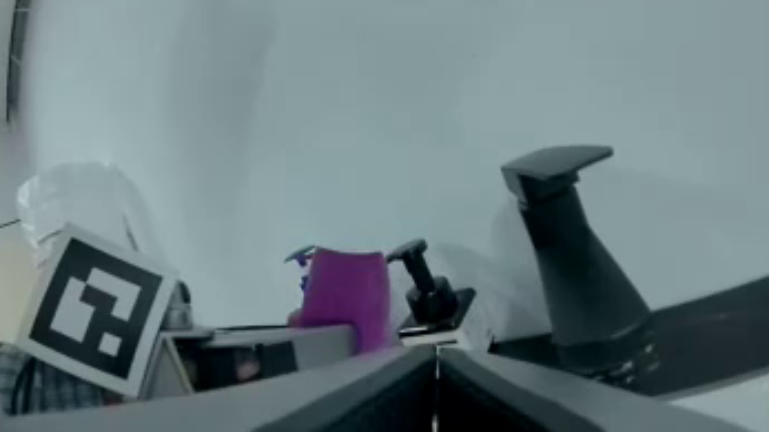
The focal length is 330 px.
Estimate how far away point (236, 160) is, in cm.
44.4
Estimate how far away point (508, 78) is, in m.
0.28
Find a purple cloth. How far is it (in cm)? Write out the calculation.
Location: (346, 291)
Edges: (304, 298), (388, 305)
Size in the image = √((388 - 304)² + (305 - 298)²) = 84 px
True size ≈ 6.1 cm
Depth = focal length · true size / size in the image = 330 · 6.1 / 84 = 24.0 cm
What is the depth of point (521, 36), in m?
0.27
